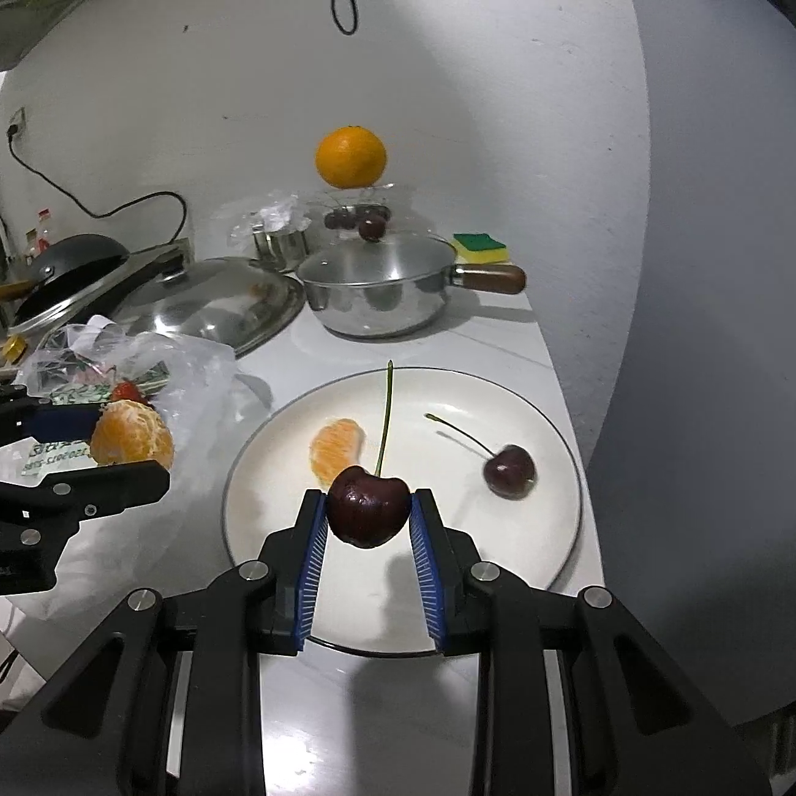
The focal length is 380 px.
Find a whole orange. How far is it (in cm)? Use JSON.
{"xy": [350, 155], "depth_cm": 39.7}
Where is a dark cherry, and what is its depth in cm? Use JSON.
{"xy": [368, 504], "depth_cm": 11.0}
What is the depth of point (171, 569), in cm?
18.6
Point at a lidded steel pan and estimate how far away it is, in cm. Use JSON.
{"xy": [378, 294], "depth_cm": 31.7}
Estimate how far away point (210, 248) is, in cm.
68.2
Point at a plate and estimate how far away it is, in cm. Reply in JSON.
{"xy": [485, 536], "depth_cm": 17.8}
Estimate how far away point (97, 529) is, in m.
0.208
